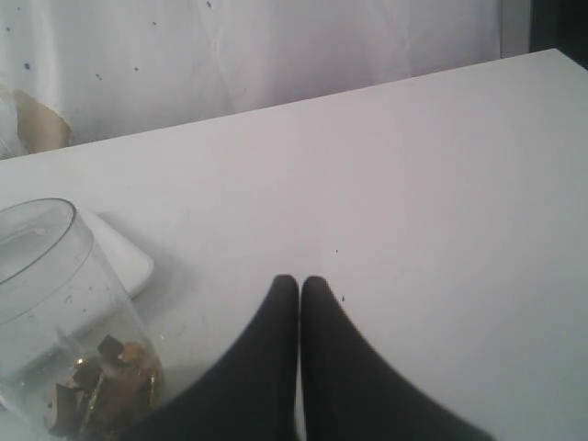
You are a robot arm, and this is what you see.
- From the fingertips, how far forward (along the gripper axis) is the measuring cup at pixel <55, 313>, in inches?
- Estimated 4.4 in.
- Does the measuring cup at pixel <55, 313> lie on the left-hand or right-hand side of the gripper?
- Hmm, left.
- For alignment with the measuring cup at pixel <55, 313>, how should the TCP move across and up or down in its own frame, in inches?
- You'd move 5.1 in left and 2.8 in down.
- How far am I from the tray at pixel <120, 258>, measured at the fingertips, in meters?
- roughly 0.430 m
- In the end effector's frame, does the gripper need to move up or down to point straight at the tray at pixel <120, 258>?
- Move the gripper down.
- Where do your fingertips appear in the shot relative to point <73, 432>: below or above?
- In the shot, the fingertips are above point <73, 432>.
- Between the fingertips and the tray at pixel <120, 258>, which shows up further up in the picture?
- In the picture, the tray at pixel <120, 258> appears further up.
